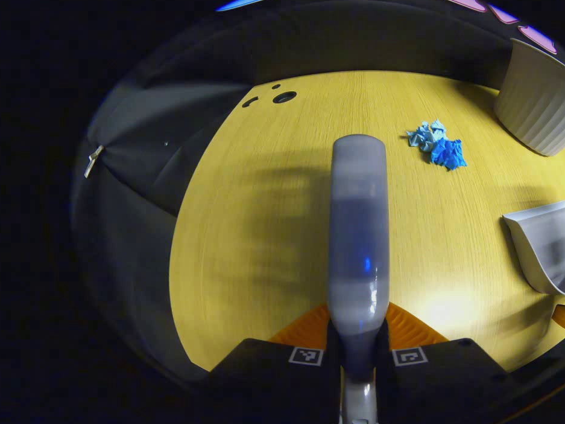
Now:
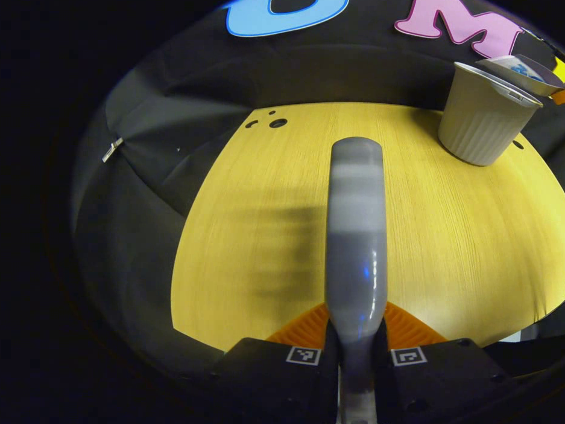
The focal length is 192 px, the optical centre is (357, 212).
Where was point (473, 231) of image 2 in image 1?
hidden
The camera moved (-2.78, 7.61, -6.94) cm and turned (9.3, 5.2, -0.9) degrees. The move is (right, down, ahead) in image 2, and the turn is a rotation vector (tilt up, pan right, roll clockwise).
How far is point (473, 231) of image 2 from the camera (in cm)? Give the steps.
Same point in image 1: hidden, so can't triangulate
Estimated depth ≈ 31.6 cm
